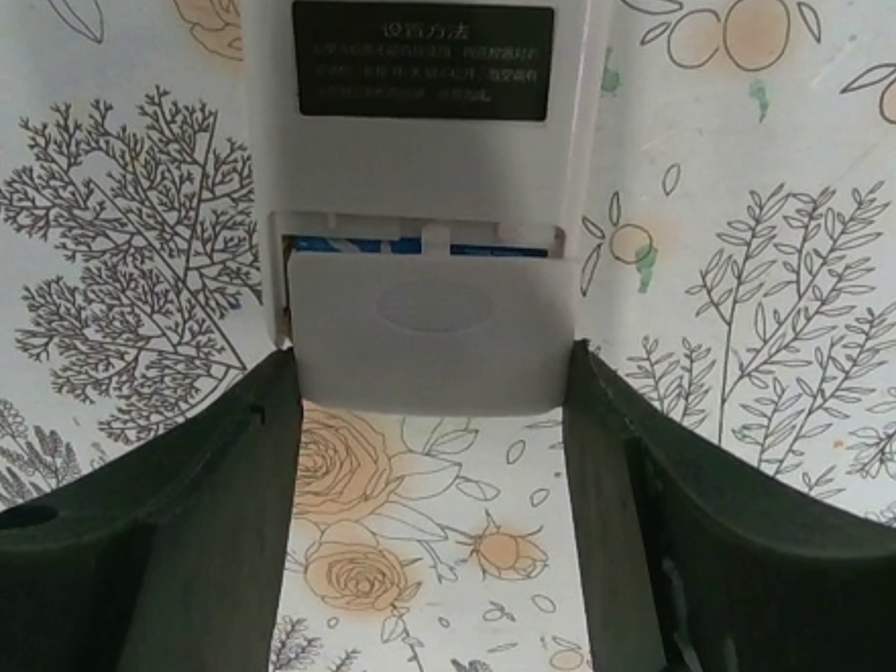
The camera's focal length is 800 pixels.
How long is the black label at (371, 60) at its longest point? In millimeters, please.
Around 36 mm
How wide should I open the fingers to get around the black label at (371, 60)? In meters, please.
Around 0.016 m
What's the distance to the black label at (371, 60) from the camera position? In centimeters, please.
Around 11.5 cm
